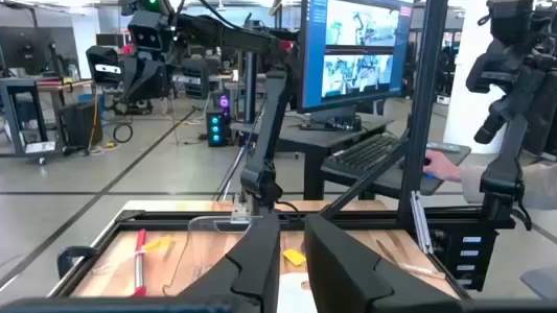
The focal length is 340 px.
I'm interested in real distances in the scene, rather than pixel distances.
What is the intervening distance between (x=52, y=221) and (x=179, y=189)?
2.901 feet

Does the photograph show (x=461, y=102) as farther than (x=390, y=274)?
Yes

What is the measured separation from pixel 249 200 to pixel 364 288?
707 mm

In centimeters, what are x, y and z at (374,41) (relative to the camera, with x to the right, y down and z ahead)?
(24.1, -29.1, 87.7)

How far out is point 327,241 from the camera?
8.4 centimetres

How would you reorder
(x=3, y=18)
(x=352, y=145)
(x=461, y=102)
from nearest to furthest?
1. (x=352, y=145)
2. (x=461, y=102)
3. (x=3, y=18)

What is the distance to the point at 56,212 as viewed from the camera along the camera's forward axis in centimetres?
224.7

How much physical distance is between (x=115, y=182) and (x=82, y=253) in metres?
2.321

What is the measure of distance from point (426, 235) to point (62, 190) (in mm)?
2713

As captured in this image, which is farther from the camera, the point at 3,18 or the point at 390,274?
the point at 3,18

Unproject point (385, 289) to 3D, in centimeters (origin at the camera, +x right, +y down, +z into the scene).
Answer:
(1.9, 2.4, 6.1)

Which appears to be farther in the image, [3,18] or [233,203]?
[3,18]

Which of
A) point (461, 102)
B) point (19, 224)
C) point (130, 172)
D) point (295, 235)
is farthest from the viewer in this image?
point (461, 102)

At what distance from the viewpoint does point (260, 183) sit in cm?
70.9

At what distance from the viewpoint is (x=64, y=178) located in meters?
2.687

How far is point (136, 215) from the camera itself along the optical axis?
72.4 centimetres

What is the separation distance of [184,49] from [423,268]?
541mm

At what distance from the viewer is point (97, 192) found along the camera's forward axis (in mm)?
2521

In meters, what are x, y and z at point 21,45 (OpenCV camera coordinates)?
(-2.847, -1.233, 3.616)

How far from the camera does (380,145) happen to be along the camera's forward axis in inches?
41.72

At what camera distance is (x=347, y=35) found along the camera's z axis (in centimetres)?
79.3

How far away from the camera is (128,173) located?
285.2 cm

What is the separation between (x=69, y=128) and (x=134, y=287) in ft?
11.493
